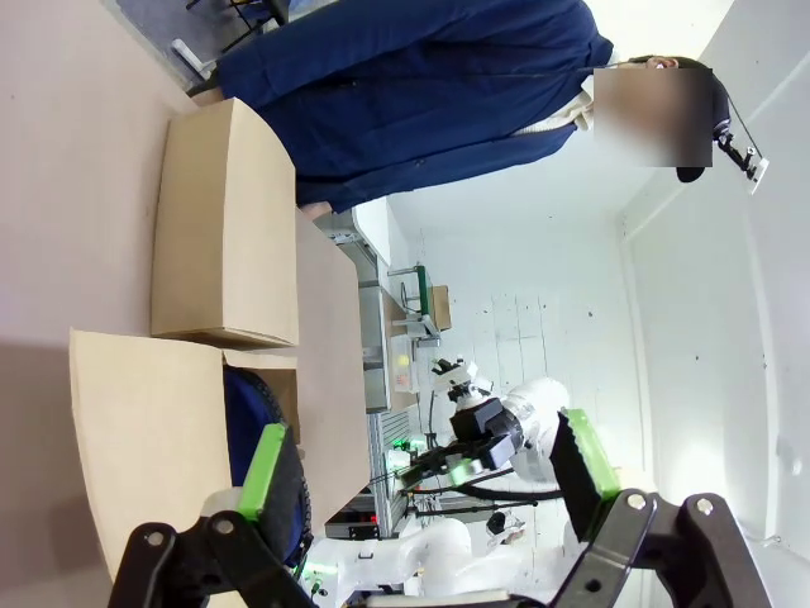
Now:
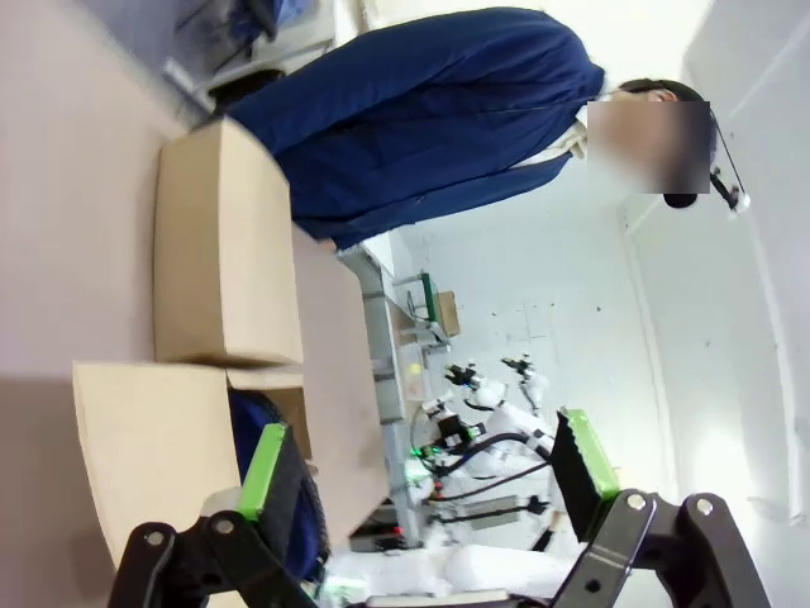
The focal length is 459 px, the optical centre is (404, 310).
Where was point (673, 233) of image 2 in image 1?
[671, 245]
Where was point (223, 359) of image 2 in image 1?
[220, 335]
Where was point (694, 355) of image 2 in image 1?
[682, 367]
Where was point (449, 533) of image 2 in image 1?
[424, 526]
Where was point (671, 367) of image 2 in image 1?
[658, 378]
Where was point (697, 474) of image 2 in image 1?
[675, 486]
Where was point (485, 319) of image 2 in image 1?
[476, 316]
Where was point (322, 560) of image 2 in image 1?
[304, 546]
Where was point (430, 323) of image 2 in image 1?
[422, 316]
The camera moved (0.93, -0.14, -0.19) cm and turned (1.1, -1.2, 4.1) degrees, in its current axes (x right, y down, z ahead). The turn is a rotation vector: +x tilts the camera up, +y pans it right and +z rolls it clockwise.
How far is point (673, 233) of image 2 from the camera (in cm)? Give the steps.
Match in image 1: (671, 245)
Lens distortion: too large to triangulate
Depth by eye ≈ 278.4 cm
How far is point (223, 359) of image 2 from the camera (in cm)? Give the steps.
Match in image 1: (220, 335)
Lens distortion: too large to triangulate
Depth by eye ≈ 40.9 cm
